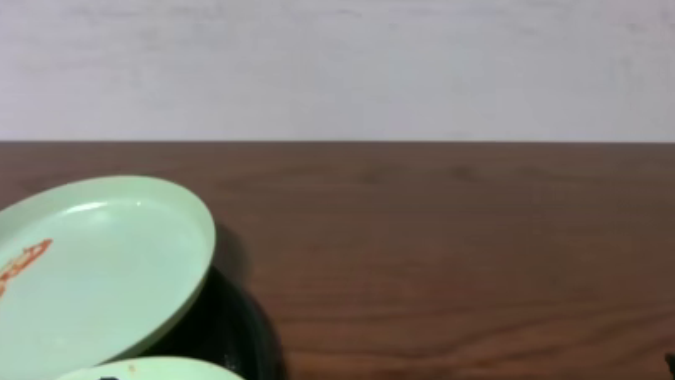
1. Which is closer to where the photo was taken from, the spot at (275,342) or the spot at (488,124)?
the spot at (275,342)
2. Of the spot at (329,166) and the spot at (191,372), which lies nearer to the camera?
the spot at (191,372)
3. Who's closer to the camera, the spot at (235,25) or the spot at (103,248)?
the spot at (103,248)
